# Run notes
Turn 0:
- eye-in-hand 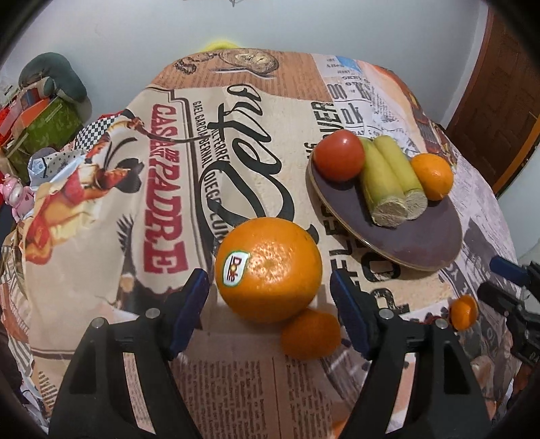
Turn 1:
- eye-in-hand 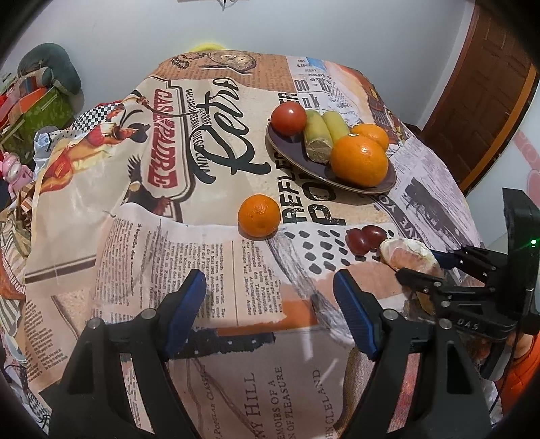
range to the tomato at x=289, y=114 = 24.0 cm
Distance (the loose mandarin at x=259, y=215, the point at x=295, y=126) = 14.5 cm
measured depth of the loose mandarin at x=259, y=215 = 16.6 cm
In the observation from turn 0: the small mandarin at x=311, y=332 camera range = 10.1 cm
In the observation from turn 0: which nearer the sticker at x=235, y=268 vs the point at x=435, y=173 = the sticker at x=235, y=268
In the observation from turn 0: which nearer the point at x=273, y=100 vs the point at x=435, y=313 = the point at x=435, y=313
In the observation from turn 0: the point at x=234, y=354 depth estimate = 11.5 cm
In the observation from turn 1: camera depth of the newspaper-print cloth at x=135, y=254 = 13.5 cm
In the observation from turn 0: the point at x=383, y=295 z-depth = 14.1 cm
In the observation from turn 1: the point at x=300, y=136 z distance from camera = 28.3 cm
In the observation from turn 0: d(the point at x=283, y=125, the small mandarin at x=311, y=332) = 24.7 cm
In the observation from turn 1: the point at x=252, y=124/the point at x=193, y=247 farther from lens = the point at x=252, y=124
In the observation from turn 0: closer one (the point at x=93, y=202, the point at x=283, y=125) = the point at x=93, y=202
